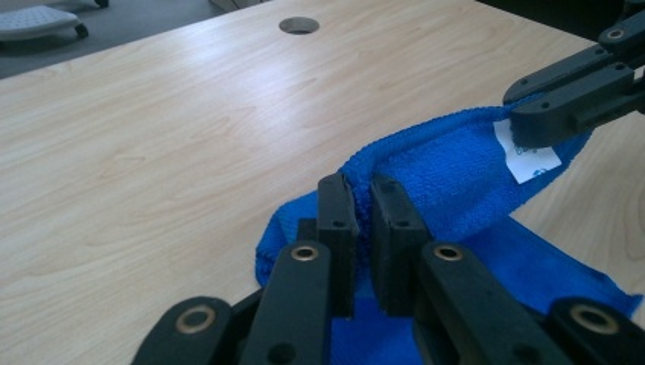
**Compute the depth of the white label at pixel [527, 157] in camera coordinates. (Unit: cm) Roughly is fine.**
~12 cm

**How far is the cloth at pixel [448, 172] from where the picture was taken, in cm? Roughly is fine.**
~11 cm

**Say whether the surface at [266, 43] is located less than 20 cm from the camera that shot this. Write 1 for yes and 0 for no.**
0

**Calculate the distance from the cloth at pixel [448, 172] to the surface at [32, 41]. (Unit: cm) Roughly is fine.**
~203 cm

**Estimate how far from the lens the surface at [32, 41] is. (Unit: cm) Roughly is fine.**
~149 cm

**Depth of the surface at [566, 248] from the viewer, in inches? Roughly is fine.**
~8 in

